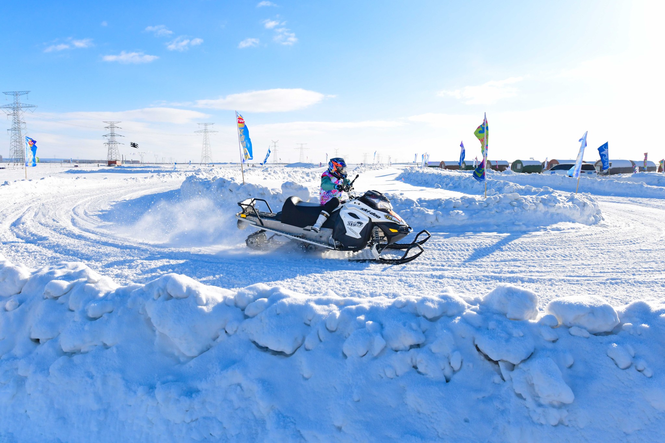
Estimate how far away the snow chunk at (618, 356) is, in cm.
228.3
